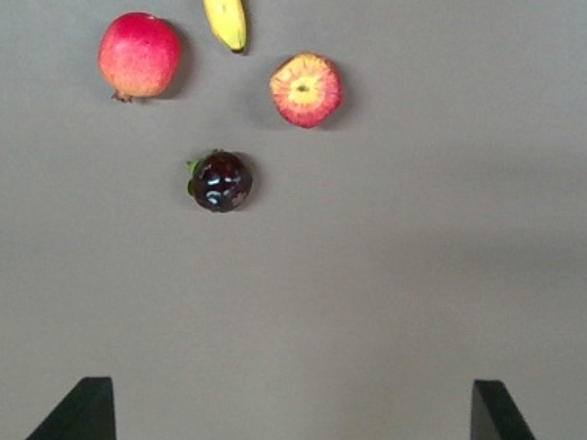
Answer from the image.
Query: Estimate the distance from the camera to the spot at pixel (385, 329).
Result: about 66.6 centimetres
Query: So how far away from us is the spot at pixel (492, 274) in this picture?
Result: about 64.0 centimetres
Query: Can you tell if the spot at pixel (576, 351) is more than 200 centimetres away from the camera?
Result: no
